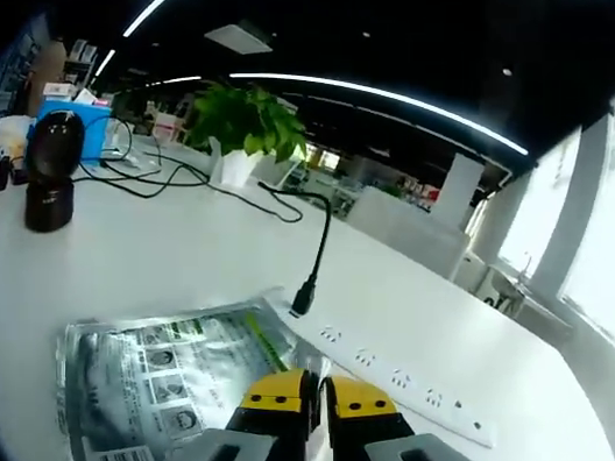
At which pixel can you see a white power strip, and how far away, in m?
(402, 381), 0.190 m

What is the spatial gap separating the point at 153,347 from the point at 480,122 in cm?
392.2

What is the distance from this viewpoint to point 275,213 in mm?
591

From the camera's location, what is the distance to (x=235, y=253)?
1.067 feet

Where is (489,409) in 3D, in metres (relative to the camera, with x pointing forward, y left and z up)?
(0.161, -0.199, -0.195)

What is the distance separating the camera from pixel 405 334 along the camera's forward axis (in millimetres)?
276

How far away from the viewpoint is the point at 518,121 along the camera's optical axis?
6.580 ft

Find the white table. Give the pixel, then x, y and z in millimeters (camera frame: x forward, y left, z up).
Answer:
(175, 247), at (273, 164, -17)

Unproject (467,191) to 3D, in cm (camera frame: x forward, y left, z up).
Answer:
(422.1, -321.5, 87.5)

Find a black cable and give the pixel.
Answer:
(320, 249)

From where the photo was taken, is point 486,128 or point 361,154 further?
point 361,154

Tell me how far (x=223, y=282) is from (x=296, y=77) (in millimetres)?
4788

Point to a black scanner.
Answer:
(51, 171)

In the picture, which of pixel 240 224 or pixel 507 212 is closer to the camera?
pixel 240 224

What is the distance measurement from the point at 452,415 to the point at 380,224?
737mm

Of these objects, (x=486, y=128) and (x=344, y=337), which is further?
(x=486, y=128)

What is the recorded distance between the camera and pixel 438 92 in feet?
8.653

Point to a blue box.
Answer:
(87, 116)

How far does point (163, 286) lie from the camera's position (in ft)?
0.655

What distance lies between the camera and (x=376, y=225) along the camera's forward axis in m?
0.855

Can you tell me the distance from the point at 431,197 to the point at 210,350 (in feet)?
18.193

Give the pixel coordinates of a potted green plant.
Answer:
(247, 125)

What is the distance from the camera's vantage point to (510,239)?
2.558m
